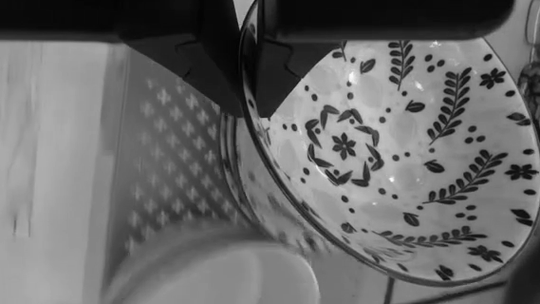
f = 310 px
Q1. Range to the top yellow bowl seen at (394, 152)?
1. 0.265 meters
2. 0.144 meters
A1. 2

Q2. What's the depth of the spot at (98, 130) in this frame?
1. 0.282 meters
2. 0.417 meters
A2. 1

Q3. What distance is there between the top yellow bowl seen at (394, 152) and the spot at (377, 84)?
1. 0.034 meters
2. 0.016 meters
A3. 1

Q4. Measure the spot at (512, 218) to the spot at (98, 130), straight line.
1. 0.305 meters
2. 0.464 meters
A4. 1

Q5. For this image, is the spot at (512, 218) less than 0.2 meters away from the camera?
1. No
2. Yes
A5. 2

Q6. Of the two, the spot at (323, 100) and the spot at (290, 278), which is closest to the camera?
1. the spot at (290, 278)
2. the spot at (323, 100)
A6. 2

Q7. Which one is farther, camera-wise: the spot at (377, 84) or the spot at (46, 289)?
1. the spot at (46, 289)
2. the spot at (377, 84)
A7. 1

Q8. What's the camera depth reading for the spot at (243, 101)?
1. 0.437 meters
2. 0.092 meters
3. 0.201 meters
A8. 2

